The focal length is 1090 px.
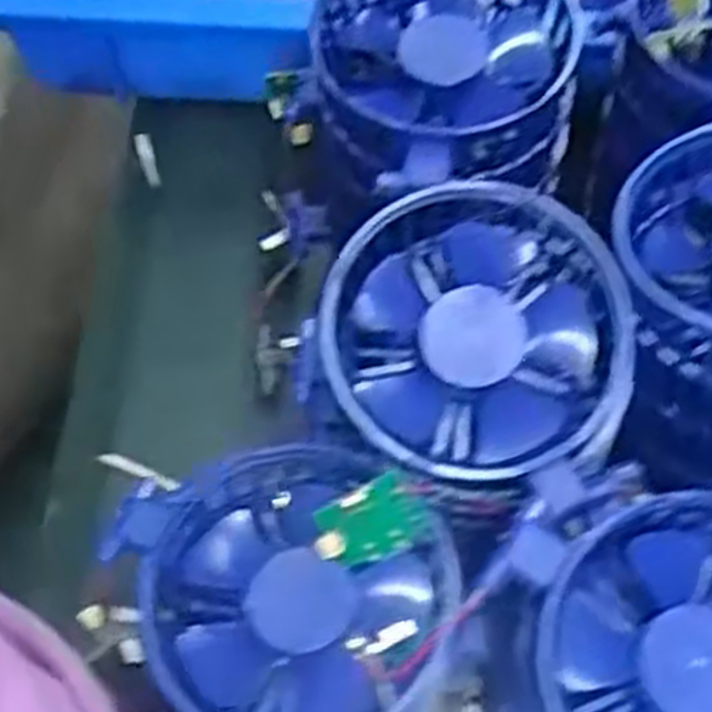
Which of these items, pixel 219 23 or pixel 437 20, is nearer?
pixel 437 20

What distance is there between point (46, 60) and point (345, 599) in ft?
1.062

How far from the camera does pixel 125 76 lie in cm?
53.4

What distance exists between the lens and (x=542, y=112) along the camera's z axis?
0.376 meters

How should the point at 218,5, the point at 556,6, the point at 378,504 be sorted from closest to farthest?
the point at 378,504, the point at 556,6, the point at 218,5

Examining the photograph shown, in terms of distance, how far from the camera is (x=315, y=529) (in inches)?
12.81

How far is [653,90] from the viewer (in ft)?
1.255

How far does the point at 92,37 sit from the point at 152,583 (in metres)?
0.273

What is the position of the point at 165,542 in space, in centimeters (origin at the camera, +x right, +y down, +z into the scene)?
(-5.6, 5.5, 32.2)

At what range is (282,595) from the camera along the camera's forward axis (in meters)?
0.316

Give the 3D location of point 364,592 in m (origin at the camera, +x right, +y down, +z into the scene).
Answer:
(0.003, 0.069, 0.315)

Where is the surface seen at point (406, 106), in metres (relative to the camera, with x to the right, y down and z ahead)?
(0.018, -0.089, 0.393)

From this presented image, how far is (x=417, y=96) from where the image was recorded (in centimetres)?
38.8

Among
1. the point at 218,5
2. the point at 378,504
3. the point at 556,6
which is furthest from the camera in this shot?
the point at 218,5

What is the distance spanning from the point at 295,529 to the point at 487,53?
0.173m

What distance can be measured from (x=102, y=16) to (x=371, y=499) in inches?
10.23

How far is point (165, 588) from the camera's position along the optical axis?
0.324m

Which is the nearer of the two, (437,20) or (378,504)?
(378,504)

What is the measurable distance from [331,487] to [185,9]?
24.2cm

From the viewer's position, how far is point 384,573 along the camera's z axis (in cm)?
31.9

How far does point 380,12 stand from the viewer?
0.401 meters

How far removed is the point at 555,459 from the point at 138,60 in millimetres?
301

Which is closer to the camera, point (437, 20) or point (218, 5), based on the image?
point (437, 20)
